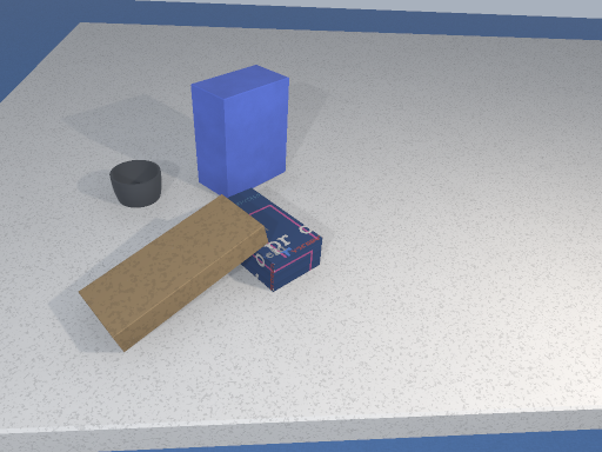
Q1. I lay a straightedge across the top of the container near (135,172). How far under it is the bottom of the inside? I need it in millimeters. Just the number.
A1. 25

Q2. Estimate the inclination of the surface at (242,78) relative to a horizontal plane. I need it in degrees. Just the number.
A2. 0

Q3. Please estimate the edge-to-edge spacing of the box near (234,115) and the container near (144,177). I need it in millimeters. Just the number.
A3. 39

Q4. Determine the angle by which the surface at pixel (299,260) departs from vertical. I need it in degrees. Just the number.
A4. 0

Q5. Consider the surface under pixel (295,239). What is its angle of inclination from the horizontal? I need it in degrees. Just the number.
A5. 0

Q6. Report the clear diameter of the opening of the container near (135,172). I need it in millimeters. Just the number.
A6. 45

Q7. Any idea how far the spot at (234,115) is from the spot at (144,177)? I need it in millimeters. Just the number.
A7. 129

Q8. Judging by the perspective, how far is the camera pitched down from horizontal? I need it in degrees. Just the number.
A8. 37

